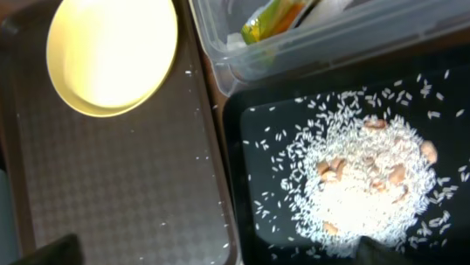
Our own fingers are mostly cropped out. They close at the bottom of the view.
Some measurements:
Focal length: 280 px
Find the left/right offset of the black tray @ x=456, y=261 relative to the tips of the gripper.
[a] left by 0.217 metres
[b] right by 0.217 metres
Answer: b
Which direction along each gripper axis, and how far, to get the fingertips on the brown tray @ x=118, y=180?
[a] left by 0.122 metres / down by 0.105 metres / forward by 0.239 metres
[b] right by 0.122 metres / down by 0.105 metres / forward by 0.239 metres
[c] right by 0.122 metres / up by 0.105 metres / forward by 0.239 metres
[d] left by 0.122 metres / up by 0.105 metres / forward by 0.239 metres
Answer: a
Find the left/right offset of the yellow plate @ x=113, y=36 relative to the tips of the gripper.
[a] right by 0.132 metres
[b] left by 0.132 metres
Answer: b
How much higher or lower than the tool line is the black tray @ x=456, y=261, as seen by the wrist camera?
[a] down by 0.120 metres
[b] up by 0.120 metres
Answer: a
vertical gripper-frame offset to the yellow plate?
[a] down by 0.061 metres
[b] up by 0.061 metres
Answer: b
